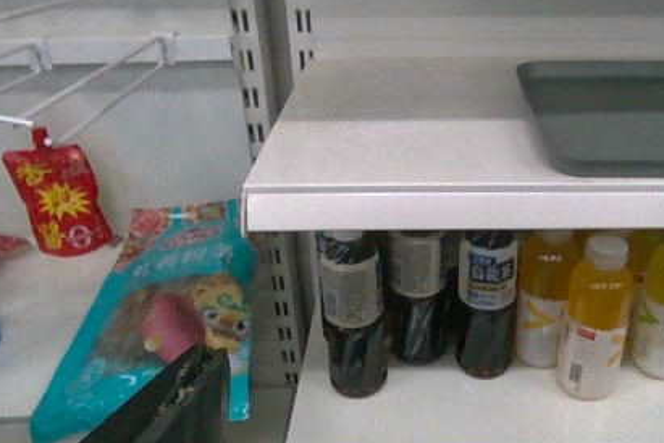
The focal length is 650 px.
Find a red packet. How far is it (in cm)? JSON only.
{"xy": [60, 199], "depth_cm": 84.5}
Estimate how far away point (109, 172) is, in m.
0.886
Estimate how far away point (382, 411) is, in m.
0.708
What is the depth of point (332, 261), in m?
0.648
